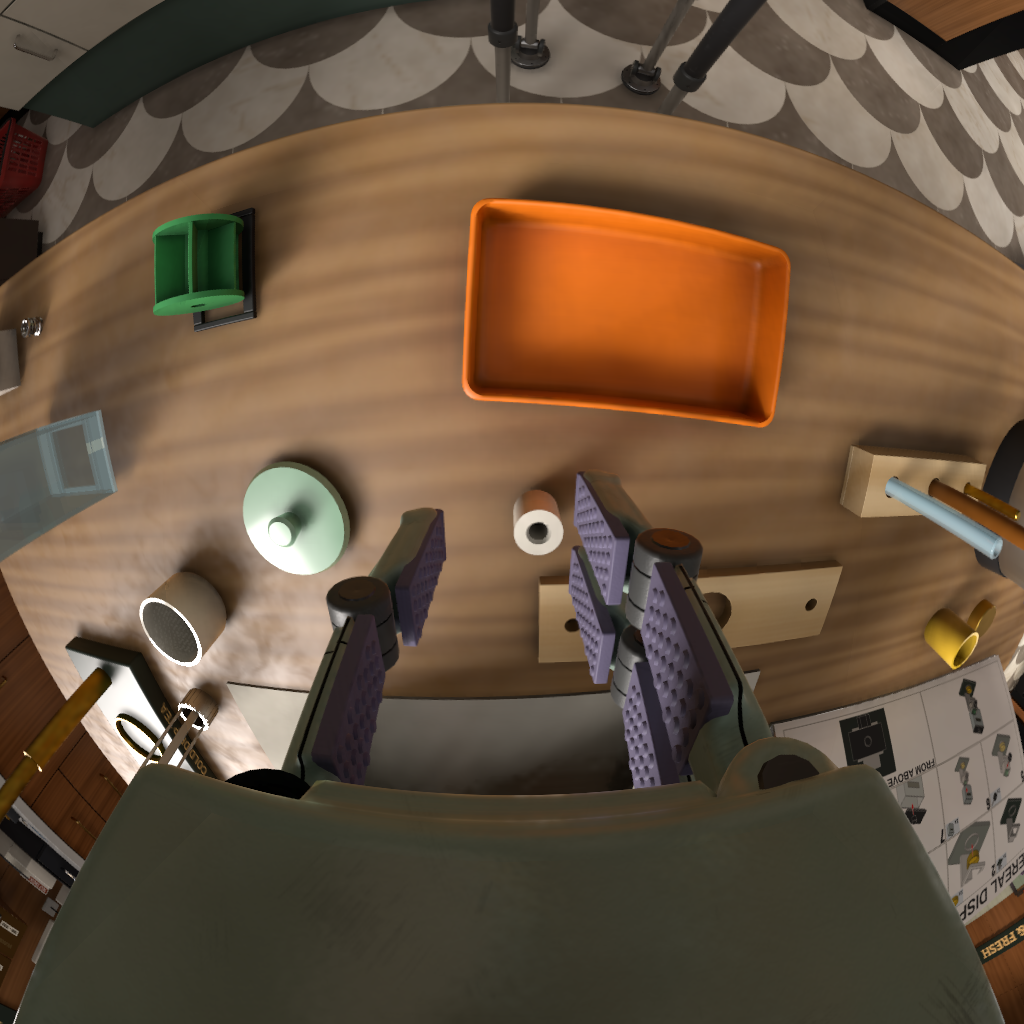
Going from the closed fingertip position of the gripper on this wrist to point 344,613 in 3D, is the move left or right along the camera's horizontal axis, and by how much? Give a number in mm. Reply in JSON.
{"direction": "left", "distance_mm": 35}

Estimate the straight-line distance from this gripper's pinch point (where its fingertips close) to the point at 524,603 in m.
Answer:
0.137

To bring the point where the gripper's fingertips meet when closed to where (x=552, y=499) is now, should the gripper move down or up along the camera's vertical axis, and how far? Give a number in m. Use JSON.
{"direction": "up", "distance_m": 0.021}

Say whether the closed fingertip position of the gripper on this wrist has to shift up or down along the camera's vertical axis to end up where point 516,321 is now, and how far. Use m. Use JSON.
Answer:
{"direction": "up", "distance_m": 0.104}

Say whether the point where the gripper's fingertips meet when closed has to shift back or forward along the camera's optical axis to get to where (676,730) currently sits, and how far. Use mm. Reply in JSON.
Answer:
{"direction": "back", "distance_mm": 70}

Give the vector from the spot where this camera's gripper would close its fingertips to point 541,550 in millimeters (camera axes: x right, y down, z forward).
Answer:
(15, 4, 82)

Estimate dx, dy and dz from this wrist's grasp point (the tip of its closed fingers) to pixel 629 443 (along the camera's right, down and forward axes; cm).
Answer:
(6.2, -5.0, 9.5)

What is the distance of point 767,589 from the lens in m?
0.248

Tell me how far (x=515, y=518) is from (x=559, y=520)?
0.86 inches

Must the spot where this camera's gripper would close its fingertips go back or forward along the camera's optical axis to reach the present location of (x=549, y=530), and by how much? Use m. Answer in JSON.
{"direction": "forward", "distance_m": 0.079}

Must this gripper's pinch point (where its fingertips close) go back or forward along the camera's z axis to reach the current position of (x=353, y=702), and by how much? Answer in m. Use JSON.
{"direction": "back", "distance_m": 0.061}

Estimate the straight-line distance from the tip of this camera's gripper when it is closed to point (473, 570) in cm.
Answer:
12.6

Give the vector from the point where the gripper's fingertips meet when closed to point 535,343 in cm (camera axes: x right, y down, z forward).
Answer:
(1.2, -9.5, 7.2)

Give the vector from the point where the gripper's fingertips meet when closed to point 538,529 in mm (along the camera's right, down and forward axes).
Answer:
(14, -5, 93)

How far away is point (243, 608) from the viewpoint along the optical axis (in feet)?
0.872

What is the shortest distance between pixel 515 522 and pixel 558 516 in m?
0.020

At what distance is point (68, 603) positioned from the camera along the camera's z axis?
27.5cm

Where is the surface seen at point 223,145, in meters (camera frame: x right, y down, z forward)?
(-0.760, -0.966, 0.709)

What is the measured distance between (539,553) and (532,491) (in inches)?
1.35

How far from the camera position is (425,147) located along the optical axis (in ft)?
0.543
